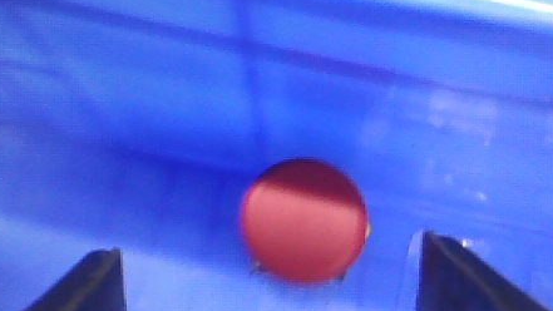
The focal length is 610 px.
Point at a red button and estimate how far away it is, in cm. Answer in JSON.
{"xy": [304, 212], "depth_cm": 17.9}
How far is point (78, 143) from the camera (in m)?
0.261
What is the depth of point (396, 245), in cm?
24.7
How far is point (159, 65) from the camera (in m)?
0.165
